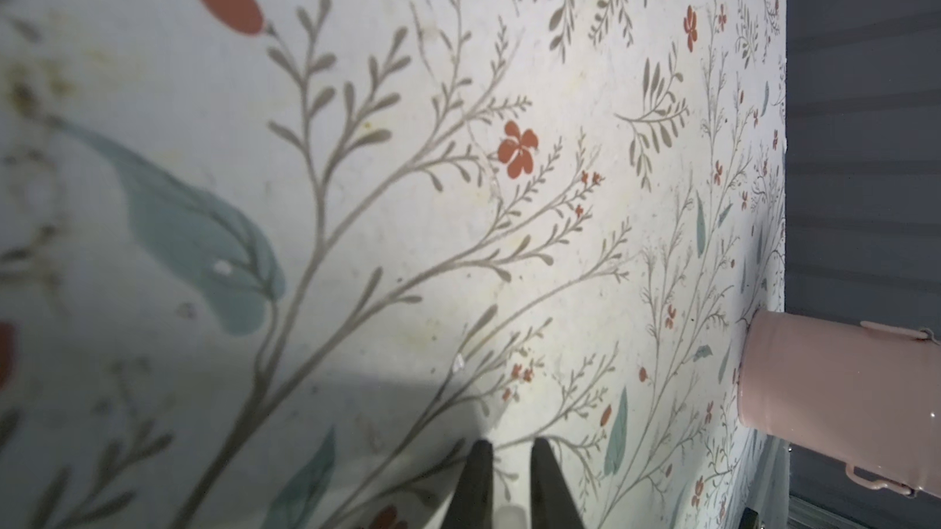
The gripper tips — how far from the pink cup? (in m)
Answer:
0.279 meters
